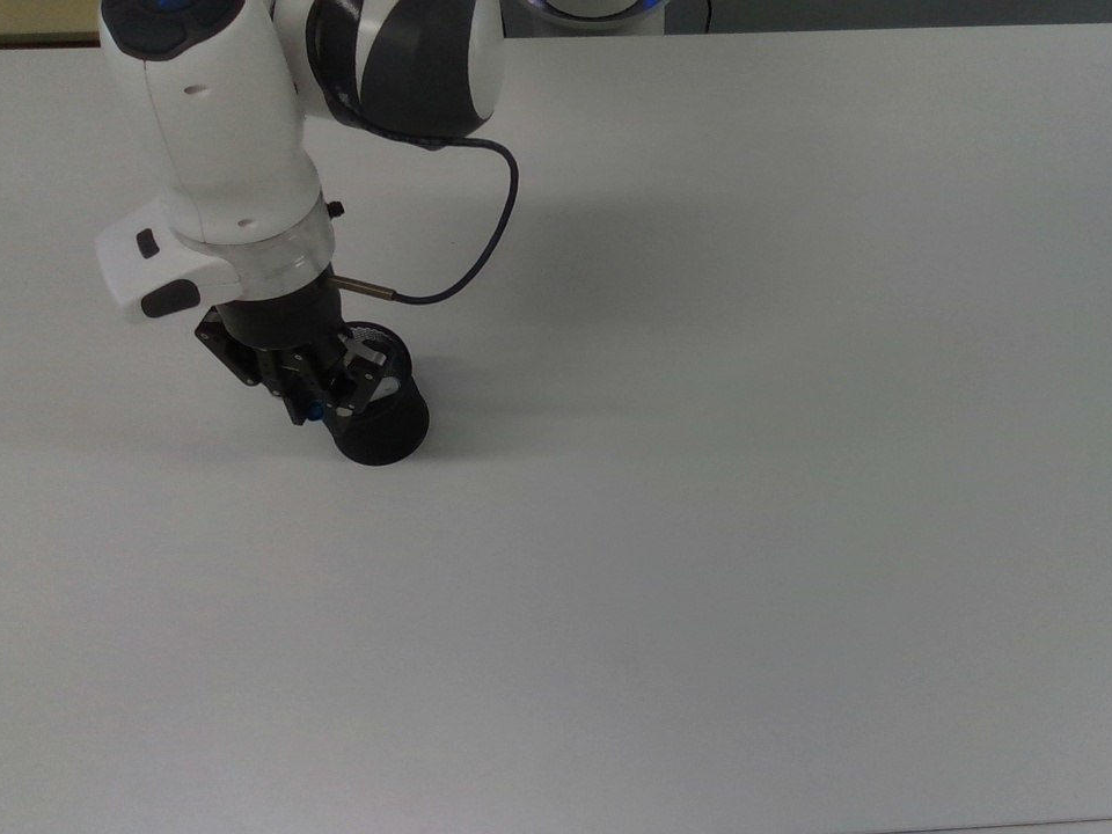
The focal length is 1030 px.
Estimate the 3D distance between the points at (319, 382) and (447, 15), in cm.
27.7
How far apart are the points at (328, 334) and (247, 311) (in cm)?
5.8
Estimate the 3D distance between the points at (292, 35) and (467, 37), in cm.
9.4
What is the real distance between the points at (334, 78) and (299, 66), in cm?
2.0
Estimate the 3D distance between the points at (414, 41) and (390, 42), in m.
0.013
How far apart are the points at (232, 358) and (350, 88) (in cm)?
24.6
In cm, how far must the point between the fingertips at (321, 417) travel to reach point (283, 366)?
6.6
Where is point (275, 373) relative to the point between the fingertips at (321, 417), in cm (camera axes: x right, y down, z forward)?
-0.9, -3.1, -6.7
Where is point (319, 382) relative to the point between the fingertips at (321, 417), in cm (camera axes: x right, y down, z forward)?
2.4, -2.4, -7.3
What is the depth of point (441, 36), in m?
0.552
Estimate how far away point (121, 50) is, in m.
0.483
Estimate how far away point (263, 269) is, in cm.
59.0
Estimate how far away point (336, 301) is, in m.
0.671
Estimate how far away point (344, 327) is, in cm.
69.0
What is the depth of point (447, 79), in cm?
56.2
